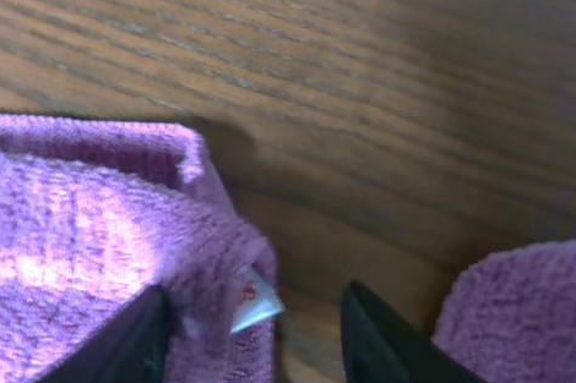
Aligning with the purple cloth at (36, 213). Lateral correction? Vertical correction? 5.5 cm left, 1.8 cm up
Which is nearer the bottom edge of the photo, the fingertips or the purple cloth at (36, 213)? the fingertips
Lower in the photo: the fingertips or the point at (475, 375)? the point at (475, 375)
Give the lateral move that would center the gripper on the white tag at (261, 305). 0.3 cm right
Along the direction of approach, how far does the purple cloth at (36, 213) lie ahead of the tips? 1.6 cm
